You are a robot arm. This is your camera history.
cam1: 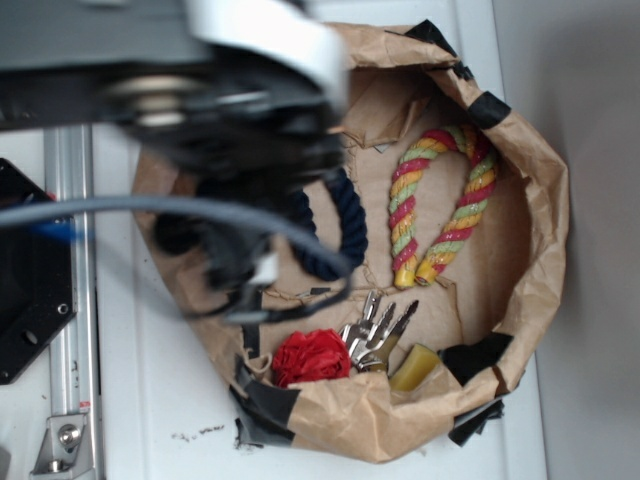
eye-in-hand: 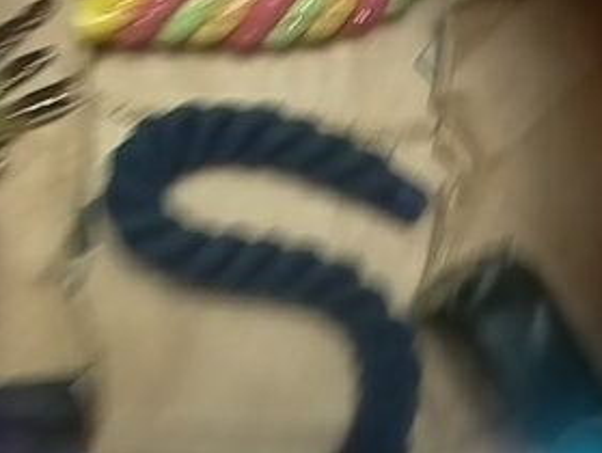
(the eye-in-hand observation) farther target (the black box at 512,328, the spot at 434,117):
spot at 434,117
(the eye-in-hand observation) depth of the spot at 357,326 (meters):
0.205
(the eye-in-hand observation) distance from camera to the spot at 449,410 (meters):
0.207
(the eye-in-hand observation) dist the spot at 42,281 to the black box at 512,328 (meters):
0.130
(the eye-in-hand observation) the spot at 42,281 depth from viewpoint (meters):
0.204
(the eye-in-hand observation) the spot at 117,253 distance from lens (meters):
0.206
